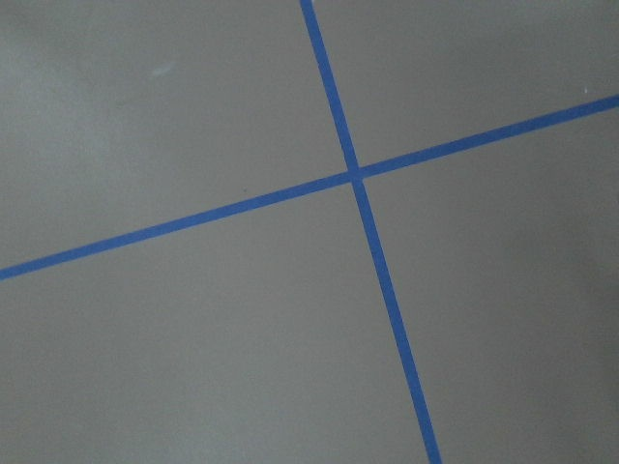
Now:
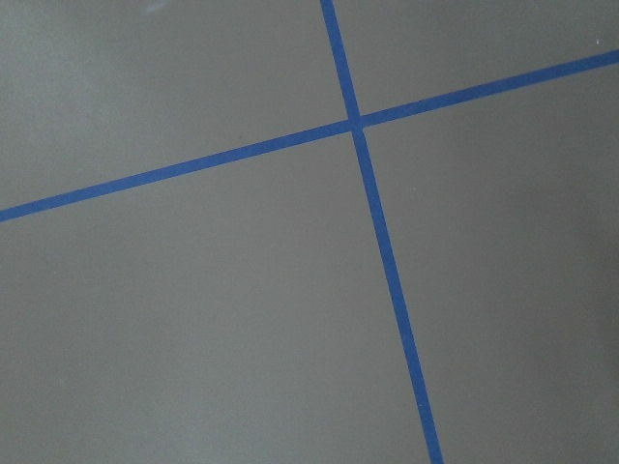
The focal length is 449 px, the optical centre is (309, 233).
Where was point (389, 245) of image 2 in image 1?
[391, 291]
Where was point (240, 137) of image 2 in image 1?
[244, 191]
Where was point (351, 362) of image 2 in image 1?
[358, 408]
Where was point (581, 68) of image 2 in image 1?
[571, 116]
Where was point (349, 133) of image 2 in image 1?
[349, 184]
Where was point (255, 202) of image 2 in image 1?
[261, 252]
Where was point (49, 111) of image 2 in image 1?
[63, 170]
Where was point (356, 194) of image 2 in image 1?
[358, 243]
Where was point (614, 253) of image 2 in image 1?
[613, 295]
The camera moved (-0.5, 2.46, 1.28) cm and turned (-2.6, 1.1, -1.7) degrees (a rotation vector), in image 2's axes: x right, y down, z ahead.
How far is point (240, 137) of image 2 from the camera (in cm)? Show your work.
Match in image 1: (244, 191)
Lens distortion: small
Corrected for the turn = (244, 191) rotated by (2.6, -1.1, 1.7) degrees = (236, 168)
Disparity in y = 168 - 137 = 31 px
Pixels from centre = 168 - 233 = -65 px
Depth = (focal length · move down - pixels from centre · move ahead) / disparity = (449 · 2.46 - (-65) · 1.28) / 31 = (1104.54 - (-83.2)) / 31 = 1187.74 / 31 = 38.3 cm
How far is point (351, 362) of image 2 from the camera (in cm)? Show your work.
Match in image 1: (358, 408)
Lens distortion: small
Corrected for the turn = (358, 408) rotated by (2.6, -1.1, 1.7) degrees = (344, 386)
Disparity in y = 386 - 362 = 24 px
Pixels from centre = 386 - 233 = 153 px
Depth = (focal length · move down - pixels from centre · move ahead) / disparity = (449 · 2.46 - 153 · 1.28) / 24 = (1104.54 - 195.84) / 24 = 908.7 / 24 = 37.9 cm
